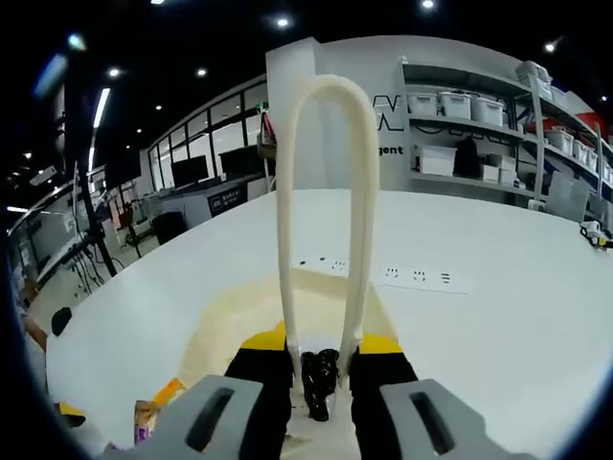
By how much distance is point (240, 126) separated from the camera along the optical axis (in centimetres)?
305.2

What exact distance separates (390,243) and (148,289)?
48.8 cm

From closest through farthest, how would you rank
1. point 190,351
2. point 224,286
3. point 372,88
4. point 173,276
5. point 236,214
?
point 190,351 → point 224,286 → point 173,276 → point 236,214 → point 372,88

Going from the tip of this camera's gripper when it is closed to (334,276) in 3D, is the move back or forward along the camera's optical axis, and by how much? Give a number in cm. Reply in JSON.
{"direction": "forward", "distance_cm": 11.7}

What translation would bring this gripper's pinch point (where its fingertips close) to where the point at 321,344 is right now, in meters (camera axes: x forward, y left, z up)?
(0.055, 0.007, -0.049)

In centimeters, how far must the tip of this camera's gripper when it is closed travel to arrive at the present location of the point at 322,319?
9.4

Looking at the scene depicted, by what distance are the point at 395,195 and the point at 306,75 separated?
2099 mm

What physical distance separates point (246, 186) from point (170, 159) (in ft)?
12.483

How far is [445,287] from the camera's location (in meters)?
0.241

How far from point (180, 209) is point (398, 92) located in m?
2.902

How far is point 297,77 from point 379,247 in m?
2.459

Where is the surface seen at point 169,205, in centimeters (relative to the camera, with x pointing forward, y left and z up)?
(205.5, 189.0, 43.7)

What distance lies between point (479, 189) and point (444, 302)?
2.257 meters

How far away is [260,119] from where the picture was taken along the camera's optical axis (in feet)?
9.492

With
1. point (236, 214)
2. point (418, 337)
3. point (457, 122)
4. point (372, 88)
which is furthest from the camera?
point (372, 88)

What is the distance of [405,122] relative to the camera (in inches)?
55.58

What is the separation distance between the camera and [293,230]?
0.481 m

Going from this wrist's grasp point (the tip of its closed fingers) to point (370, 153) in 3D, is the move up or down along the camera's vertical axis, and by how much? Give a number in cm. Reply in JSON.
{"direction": "up", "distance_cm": 7.6}

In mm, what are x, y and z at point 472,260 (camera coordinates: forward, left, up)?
(284, -280, -37)

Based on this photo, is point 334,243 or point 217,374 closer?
point 217,374

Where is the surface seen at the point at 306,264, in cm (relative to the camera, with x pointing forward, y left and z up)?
(33.7, 1.7, -4.1)

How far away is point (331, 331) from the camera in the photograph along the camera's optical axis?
197 mm

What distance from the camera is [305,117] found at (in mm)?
2066

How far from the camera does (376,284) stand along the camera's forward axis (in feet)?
0.890

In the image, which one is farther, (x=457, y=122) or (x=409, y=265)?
(x=457, y=122)

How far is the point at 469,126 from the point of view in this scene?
1302 millimetres

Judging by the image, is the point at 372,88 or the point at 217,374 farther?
the point at 372,88
